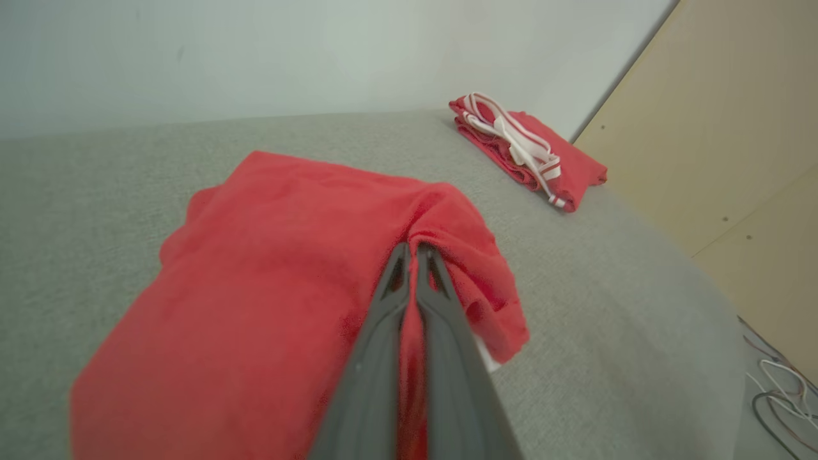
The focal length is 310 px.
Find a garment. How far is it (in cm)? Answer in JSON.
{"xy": [535, 155], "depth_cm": 34.5}
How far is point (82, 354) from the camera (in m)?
0.12
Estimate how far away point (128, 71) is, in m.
0.31
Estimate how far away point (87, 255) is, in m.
0.15
